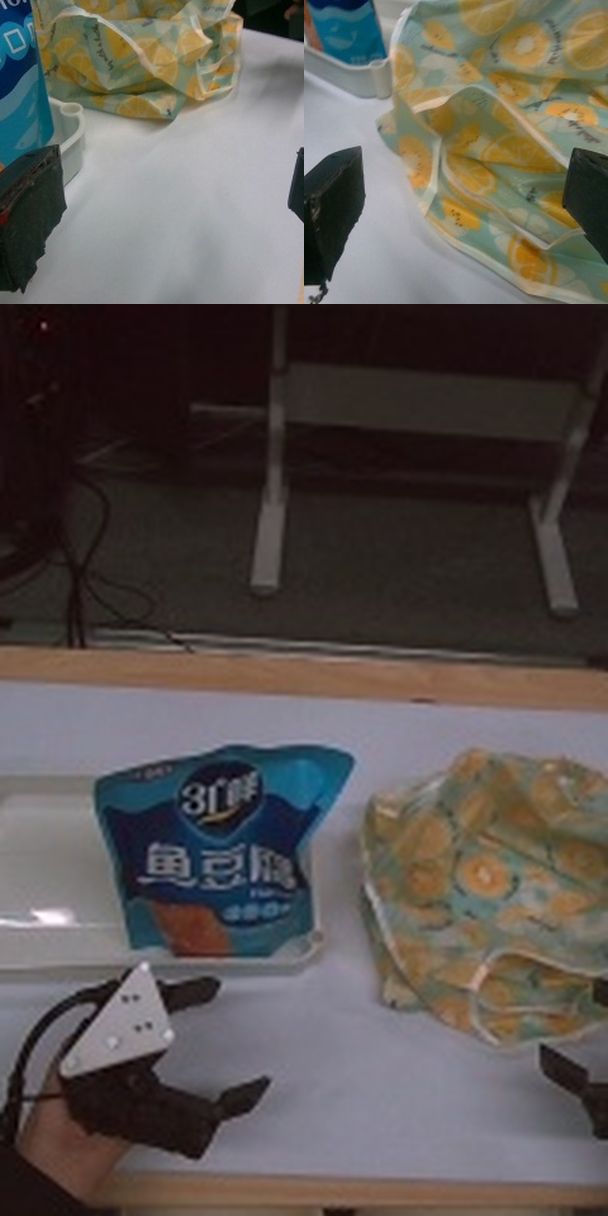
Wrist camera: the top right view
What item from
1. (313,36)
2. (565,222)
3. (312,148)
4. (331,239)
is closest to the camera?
(331,239)

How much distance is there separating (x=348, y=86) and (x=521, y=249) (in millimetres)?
237

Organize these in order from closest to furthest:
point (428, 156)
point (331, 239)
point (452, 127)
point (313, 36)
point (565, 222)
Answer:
1. point (331, 239)
2. point (565, 222)
3. point (428, 156)
4. point (452, 127)
5. point (313, 36)

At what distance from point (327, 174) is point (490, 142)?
0.139 meters

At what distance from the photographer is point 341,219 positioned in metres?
0.078

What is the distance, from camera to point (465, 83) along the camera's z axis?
0.168 m

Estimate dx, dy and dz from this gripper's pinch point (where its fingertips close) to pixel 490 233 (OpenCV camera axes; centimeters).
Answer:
(2.0, 4.4, 5.8)

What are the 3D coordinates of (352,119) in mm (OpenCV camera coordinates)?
(-102, -32, 264)

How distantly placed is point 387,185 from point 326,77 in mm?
192

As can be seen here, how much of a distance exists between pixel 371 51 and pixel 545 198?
0.220m

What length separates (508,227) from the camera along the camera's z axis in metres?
0.170

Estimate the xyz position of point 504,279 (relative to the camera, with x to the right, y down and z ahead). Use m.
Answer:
(0.026, 0.069, 0.150)

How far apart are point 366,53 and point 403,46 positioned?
9.2 cm

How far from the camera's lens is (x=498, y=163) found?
19.8cm

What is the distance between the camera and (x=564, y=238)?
146 millimetres

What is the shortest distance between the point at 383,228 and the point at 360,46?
0.629 feet

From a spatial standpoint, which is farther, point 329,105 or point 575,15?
point 329,105

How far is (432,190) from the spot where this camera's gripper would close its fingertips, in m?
0.078

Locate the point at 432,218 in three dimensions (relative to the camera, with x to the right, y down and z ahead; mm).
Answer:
(-15, 42, 174)

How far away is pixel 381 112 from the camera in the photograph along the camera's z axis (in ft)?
0.897

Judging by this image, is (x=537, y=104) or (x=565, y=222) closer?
(x=565, y=222)

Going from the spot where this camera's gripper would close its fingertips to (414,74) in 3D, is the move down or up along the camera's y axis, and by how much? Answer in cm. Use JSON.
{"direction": "up", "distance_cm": 6.1}

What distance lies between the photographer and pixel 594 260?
0.148 meters

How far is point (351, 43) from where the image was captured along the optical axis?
0.271m

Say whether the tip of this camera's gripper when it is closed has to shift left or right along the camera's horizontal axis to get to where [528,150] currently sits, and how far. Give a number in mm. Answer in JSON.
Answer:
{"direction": "right", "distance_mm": 45}

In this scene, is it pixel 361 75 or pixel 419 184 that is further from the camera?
pixel 361 75

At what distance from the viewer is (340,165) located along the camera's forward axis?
8.1cm
